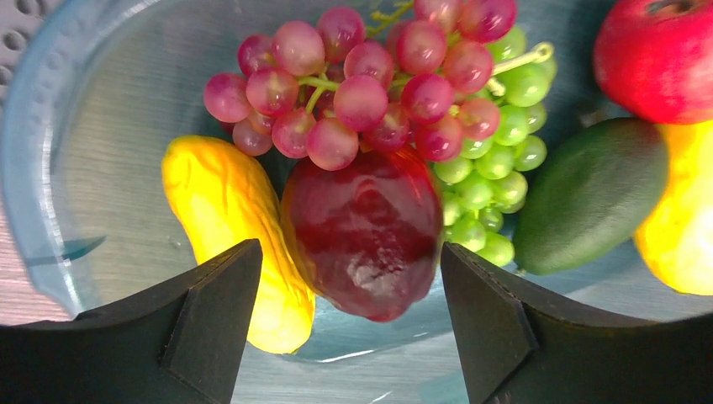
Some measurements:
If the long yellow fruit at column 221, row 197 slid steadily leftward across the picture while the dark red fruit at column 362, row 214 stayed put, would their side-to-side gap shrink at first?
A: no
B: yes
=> A
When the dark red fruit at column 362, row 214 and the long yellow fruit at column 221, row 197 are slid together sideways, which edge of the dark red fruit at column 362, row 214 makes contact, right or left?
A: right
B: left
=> B
